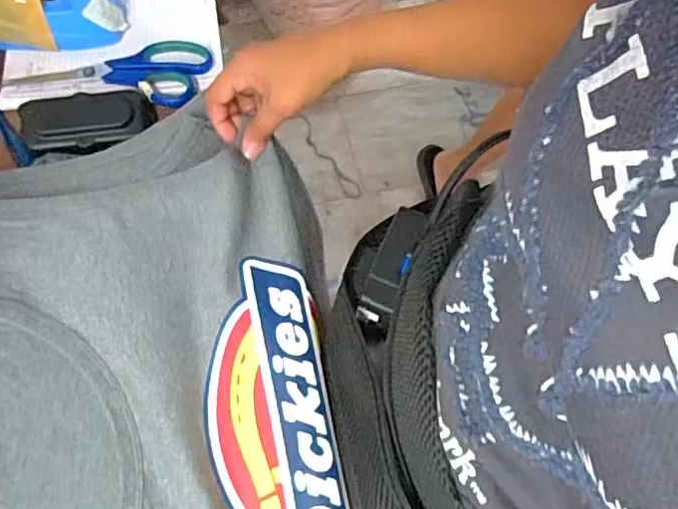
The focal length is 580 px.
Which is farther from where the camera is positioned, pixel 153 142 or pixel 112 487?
pixel 153 142

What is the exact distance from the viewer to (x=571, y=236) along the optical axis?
0.674 feet

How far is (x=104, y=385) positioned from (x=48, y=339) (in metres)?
0.052

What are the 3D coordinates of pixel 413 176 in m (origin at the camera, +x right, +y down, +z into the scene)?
(0.186, -0.198, 1.499)

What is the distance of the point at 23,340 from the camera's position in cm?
38.8

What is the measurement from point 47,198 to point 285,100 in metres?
0.196

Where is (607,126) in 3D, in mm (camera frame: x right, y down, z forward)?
(87, -42, 198)

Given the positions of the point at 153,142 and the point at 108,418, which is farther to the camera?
the point at 153,142

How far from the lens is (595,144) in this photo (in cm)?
20.0

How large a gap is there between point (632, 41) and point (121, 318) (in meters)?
0.338

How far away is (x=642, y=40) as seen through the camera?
19.4cm

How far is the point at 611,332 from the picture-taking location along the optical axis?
19.3 centimetres

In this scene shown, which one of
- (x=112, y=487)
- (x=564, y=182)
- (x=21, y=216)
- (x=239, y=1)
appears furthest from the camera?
(x=239, y=1)

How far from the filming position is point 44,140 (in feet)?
1.576

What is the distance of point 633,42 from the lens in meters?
0.196

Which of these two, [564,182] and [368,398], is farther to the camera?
[368,398]

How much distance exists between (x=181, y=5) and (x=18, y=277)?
1.056 ft

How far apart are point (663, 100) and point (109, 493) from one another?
1.198ft

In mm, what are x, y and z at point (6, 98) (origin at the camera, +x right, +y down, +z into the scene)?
(-303, -142, 504)

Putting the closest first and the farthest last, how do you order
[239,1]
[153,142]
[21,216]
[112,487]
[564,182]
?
[564,182], [112,487], [21,216], [153,142], [239,1]

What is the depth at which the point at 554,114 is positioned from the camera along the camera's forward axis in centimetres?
21.7

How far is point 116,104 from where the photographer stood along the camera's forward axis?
500 millimetres

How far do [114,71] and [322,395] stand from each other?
353 mm
